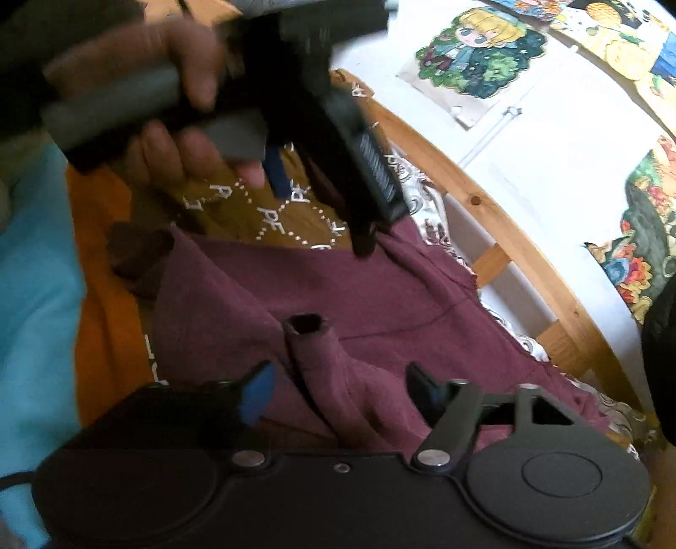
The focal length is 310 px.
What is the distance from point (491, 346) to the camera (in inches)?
14.12

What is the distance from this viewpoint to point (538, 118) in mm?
516

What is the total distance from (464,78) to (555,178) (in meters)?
0.334

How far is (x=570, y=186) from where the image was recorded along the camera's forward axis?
0.502 meters

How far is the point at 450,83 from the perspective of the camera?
63.9 cm

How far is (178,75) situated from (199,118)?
27mm

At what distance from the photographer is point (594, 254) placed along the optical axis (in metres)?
0.483

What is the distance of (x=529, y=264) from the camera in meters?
0.549

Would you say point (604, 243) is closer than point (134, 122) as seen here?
No

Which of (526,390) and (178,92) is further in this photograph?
(178,92)

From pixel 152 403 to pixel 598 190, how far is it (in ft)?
2.377

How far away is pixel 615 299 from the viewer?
453mm

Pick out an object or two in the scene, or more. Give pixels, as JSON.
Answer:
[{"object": "sleeve cuff", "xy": [311, 337]}]

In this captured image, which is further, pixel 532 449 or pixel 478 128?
pixel 478 128

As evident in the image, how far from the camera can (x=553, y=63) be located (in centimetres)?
44.4

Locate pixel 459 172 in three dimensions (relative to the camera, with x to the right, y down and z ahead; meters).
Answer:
(0.239, -0.243, 0.584)

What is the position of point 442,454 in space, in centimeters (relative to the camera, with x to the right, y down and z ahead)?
(2.0, 3.3, 5.7)

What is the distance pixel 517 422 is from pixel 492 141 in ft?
2.373
